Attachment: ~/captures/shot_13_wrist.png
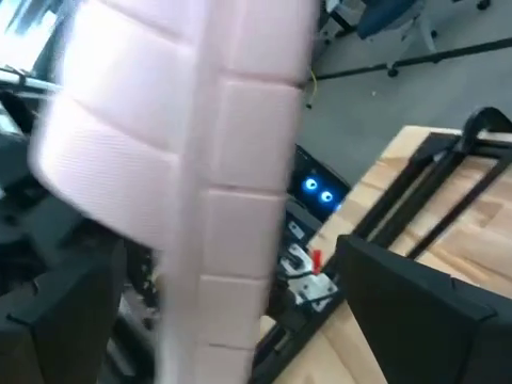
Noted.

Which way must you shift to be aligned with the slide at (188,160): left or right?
left
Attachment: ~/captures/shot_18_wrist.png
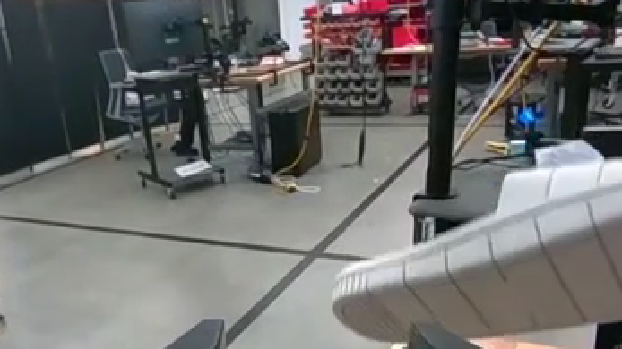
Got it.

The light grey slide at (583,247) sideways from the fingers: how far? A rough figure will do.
15 centimetres right
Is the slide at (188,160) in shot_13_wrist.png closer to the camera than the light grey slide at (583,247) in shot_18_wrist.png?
yes
